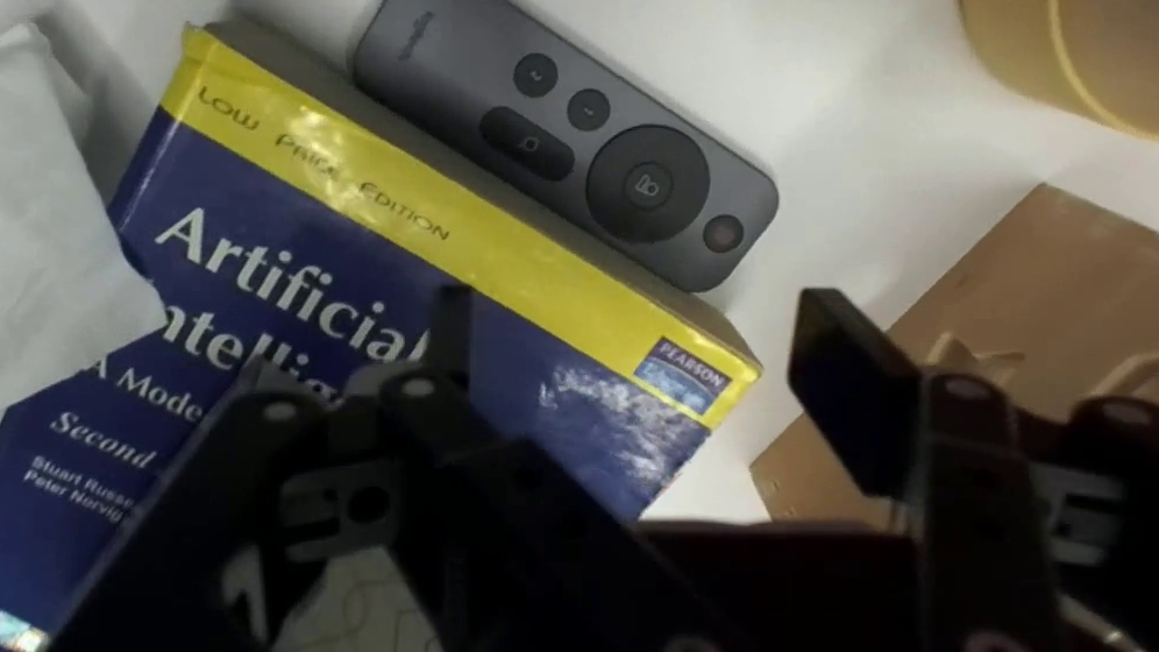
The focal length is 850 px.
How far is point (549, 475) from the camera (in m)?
0.096
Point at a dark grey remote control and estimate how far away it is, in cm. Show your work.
Pixel: (471, 65)
Opposite edges: (379, 5), (745, 254)
Size in pixels = sqrt((745 - 379)**2 + (254 - 5)**2) = 443 px
Actual size ~ 14.1 cm
Distance from the camera = focal length * actual size / size in pixels = 850 * 14.1 / 443 = 27.1 cm
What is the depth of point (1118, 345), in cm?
22.0
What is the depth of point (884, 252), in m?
0.285
